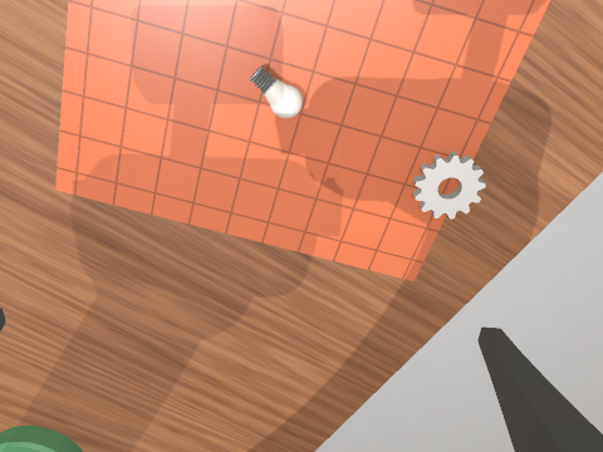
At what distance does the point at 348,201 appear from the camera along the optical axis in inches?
13.52

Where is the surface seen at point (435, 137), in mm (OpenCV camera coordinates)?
(84, -56, 323)

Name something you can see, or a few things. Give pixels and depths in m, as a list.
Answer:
- bulb (278, 93): 0.292 m
- gear (444, 172): 0.326 m

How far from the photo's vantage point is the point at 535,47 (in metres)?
0.30

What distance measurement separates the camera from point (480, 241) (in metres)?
0.36

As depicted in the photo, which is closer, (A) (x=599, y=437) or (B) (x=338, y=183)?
(A) (x=599, y=437)

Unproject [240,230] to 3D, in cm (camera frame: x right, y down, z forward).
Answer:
(-4.3, 0.3, 35.4)

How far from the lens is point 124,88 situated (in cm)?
30.7

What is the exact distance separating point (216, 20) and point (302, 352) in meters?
0.25

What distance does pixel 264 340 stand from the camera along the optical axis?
401 mm

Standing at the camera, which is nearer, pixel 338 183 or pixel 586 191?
pixel 338 183

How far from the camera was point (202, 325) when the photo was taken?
39.4 centimetres

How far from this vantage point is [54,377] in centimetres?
42.0

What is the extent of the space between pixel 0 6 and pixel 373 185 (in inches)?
9.75

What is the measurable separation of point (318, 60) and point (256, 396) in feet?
0.91

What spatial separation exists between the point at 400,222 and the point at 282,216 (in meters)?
0.08

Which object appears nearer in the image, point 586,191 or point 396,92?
point 396,92

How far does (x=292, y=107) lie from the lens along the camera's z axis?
294 millimetres
